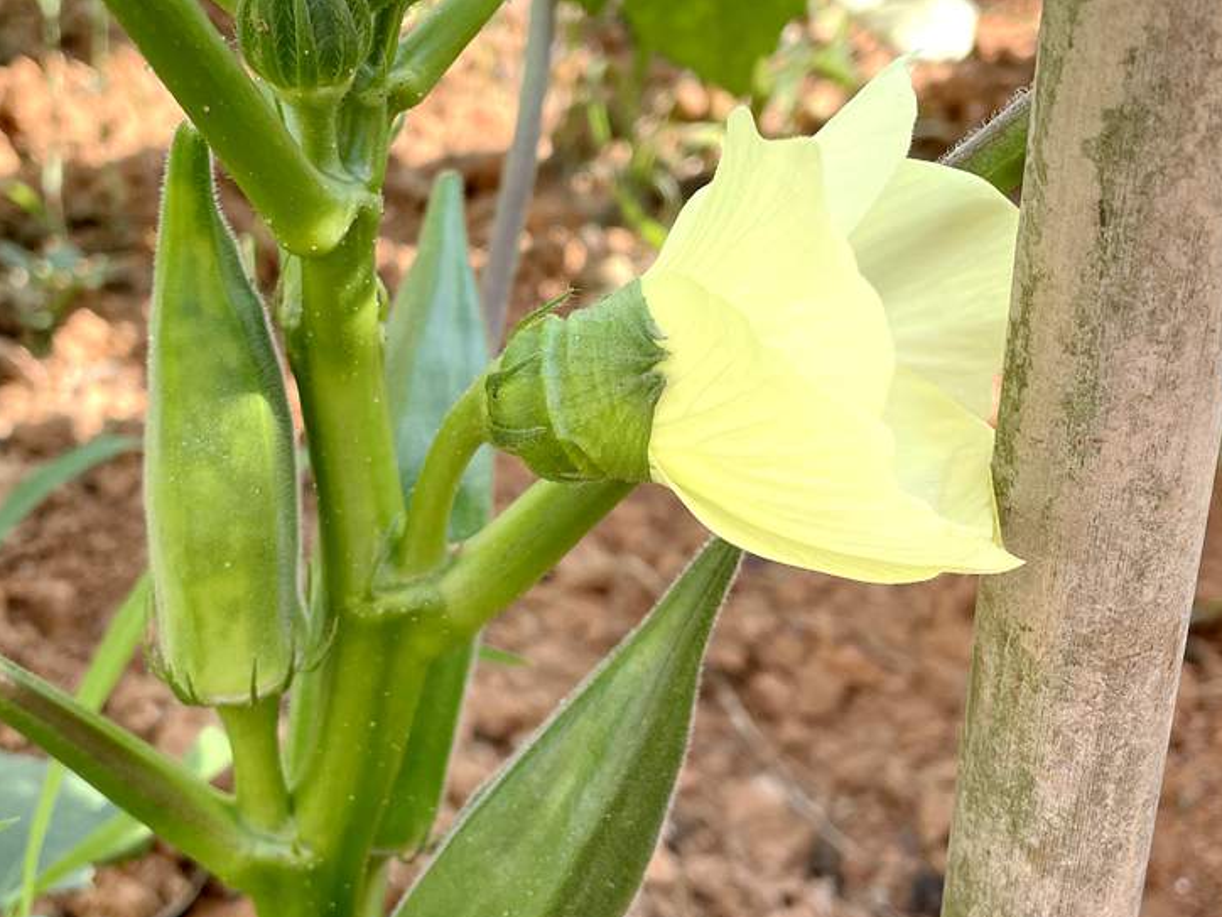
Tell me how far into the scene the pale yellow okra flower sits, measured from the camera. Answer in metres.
0.47
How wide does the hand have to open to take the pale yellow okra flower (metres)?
0.07
